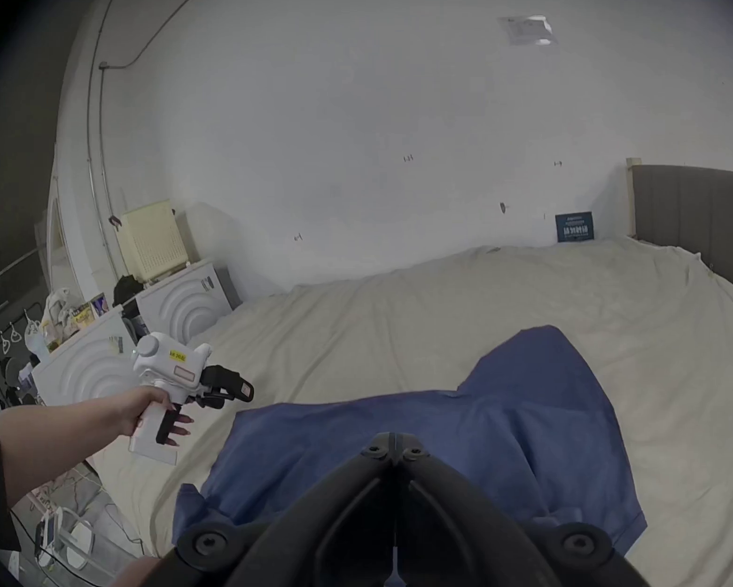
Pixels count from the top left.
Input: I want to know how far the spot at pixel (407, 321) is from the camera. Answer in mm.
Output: 631
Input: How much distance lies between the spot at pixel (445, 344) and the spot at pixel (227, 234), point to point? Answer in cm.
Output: 150.6
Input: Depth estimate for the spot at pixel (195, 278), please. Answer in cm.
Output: 133.3
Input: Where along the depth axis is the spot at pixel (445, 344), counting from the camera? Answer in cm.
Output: 49.1
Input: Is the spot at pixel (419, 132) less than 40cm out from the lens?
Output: no
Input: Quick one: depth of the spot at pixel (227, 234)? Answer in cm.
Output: 150.3
